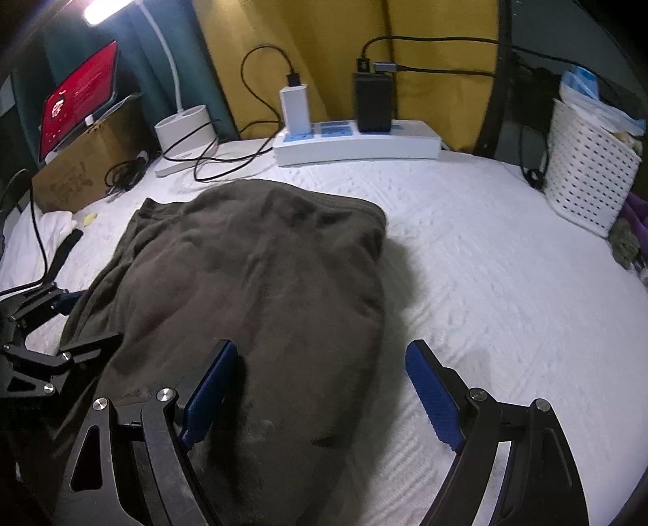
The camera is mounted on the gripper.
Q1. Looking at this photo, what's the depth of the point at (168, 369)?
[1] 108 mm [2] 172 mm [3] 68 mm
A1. 1

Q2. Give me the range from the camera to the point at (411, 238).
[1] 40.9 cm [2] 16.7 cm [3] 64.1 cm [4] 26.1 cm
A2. 2

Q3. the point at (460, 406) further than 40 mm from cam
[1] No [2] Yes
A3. 2

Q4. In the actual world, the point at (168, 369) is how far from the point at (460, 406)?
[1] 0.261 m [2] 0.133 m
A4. 2

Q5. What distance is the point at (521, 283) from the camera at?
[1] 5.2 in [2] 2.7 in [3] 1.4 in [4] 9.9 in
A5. 1

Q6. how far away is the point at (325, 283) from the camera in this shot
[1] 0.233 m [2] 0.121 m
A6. 2

